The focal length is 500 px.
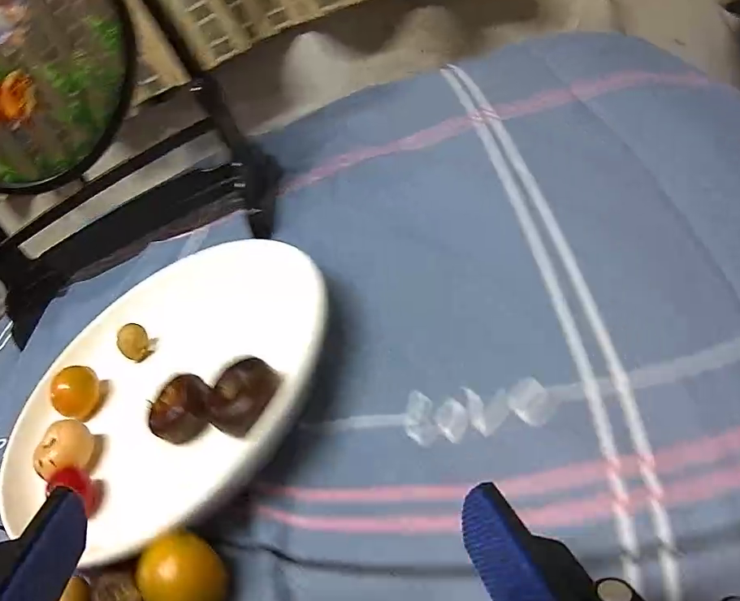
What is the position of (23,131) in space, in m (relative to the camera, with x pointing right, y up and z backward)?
(-0.354, 0.193, -0.415)

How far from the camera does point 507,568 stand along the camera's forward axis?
87 millimetres

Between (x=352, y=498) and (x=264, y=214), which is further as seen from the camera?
(x=264, y=214)

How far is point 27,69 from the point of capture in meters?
0.38

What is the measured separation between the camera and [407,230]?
0.33 m

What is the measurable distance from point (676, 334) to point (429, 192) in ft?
0.69

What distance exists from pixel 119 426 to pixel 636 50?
58.9 centimetres

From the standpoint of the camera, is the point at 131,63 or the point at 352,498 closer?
the point at 352,498

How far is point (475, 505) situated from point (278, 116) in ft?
3.64

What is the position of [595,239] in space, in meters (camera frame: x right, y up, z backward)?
(0.124, 0.035, -0.254)

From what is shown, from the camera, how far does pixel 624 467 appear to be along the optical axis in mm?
161

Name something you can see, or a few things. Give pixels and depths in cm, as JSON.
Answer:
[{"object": "plate", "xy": [285, 303], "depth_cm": 30.3}]

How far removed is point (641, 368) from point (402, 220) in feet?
0.65

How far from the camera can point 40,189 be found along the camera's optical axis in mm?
453

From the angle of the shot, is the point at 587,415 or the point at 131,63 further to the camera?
the point at 131,63

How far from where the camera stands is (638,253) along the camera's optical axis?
0.23 meters

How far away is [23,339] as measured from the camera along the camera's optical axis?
0.49 m

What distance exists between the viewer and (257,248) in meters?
0.34
